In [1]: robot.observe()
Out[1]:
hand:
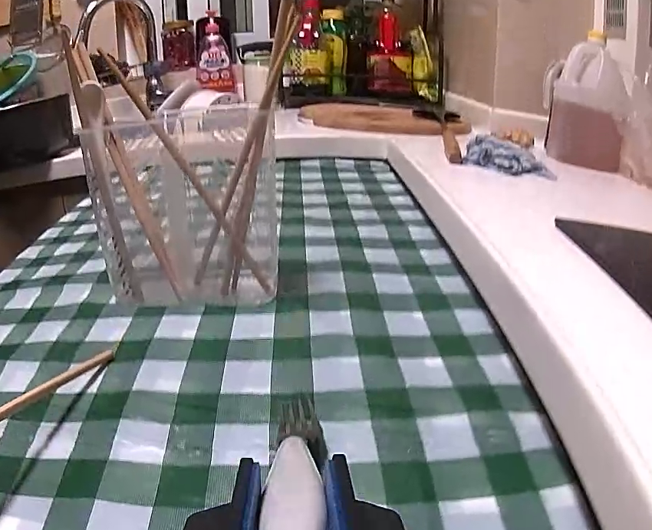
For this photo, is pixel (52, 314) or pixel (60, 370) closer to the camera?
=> Pixel (60, 370).
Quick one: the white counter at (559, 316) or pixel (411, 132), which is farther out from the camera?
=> Pixel (411, 132).
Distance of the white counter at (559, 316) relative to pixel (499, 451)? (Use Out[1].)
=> 90 mm.
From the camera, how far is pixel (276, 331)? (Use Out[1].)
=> 334 mm.
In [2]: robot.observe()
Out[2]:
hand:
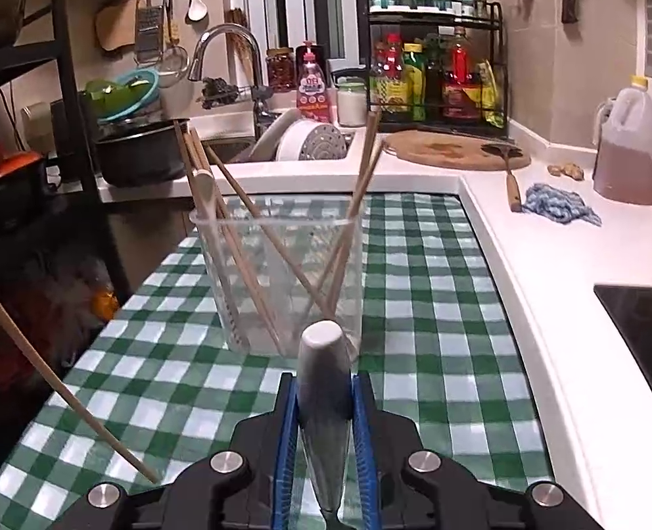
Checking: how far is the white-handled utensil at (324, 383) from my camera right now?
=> 106 mm.
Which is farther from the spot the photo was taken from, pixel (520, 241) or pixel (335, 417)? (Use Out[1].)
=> Pixel (520, 241).
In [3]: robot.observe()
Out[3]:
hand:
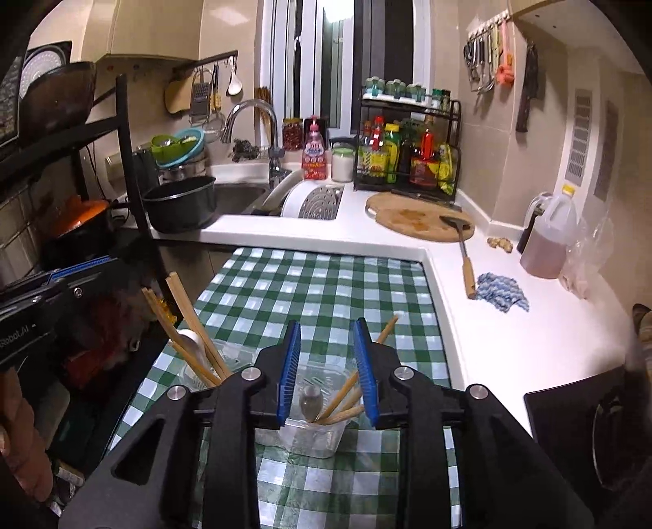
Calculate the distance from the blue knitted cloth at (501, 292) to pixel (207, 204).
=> 720 mm.
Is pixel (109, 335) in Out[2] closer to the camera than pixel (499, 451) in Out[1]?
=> Nope.
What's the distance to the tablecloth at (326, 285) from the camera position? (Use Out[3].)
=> 521 mm.
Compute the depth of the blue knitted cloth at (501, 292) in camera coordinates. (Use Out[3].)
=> 386 mm.
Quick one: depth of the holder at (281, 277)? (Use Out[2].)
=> 354 mm.
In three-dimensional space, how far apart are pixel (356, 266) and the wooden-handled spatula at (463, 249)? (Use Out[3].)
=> 268 mm.
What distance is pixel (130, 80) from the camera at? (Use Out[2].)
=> 1070 mm.
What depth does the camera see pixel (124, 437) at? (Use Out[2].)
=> 306 mm.
